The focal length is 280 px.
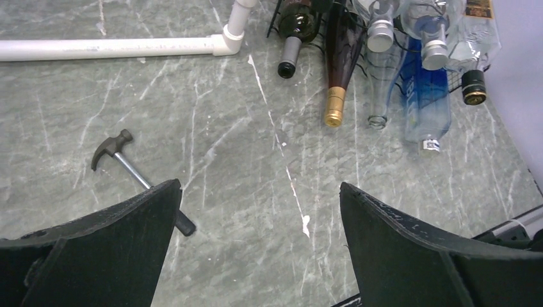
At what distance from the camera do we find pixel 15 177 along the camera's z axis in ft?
1.081

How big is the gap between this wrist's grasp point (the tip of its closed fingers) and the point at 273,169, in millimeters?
290

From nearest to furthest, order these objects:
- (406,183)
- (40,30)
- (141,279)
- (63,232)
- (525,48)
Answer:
(63,232)
(141,279)
(40,30)
(406,183)
(525,48)

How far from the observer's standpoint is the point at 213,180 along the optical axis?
0.403 metres

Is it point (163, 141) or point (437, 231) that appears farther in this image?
point (163, 141)

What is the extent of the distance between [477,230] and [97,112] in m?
0.695

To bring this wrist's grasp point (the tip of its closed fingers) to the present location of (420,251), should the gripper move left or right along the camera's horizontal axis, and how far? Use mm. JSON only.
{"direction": "right", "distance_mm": 44}

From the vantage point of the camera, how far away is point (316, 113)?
500 millimetres

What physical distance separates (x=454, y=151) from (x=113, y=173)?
641 millimetres

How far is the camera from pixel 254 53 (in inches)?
19.62

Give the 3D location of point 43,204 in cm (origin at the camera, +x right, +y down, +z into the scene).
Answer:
(-27.4, 6.0, 32.9)

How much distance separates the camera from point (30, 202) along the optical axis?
0.326 m

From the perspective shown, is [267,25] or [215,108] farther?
[267,25]

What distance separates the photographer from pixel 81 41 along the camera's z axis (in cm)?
37.9

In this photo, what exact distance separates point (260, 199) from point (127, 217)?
32.8 cm

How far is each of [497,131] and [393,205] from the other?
39.2cm

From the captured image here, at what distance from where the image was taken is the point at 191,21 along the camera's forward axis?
0.478 meters

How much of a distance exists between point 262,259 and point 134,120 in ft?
0.884

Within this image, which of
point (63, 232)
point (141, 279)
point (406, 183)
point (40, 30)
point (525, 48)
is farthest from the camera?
point (525, 48)

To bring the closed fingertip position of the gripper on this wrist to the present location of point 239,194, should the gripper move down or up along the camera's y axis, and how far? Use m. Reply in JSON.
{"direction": "down", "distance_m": 0.041}

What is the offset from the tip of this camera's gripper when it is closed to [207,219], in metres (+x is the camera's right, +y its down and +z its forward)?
(-0.081, 0.072, 0.235)

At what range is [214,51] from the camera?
1.480 ft

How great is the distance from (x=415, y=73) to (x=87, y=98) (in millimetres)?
564

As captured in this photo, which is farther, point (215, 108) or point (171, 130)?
point (215, 108)

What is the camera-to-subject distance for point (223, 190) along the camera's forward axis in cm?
40.3

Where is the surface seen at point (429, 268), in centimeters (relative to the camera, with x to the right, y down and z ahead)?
(3.8, 2.7, 6.6)

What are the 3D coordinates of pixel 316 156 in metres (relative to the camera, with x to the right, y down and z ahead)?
(0.078, 0.002, 0.471)
